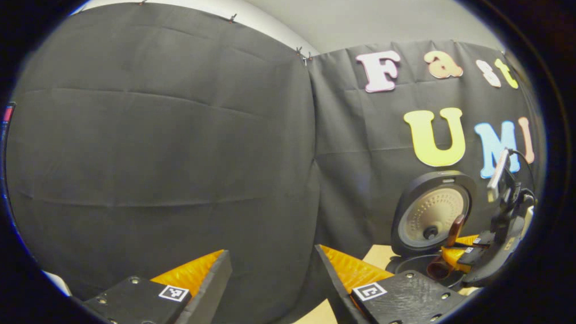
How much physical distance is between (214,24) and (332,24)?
8.206 ft

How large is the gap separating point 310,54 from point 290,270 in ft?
5.74

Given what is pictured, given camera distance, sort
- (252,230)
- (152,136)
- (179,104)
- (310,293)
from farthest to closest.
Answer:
(310,293) > (252,230) > (179,104) > (152,136)

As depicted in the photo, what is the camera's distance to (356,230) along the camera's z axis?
875mm

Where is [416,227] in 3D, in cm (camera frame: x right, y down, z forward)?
(33.3, 19.1, 35.2)

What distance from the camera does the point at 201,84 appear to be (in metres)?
0.62

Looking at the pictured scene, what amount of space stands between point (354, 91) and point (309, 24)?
2446 millimetres

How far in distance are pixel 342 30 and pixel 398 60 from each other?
7.225ft

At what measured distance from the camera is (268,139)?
85.2 centimetres

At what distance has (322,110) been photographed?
110.9 cm

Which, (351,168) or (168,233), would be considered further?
(351,168)

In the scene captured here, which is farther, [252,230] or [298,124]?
[298,124]

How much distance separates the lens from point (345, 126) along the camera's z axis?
39.68 inches

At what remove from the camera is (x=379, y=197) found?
836 mm

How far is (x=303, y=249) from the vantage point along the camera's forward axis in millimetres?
913

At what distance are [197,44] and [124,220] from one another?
2.869 ft

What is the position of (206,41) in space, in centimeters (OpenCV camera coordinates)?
(-38.2, -67.3, 64.0)

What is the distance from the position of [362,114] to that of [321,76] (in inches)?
18.00

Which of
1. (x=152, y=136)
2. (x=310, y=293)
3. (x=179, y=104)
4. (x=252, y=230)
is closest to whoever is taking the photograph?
(x=152, y=136)

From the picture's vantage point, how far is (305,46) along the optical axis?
2.56 m

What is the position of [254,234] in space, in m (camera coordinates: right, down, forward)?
(-0.136, 0.356, 0.718)

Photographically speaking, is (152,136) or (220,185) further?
(220,185)

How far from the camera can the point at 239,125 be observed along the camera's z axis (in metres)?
0.74
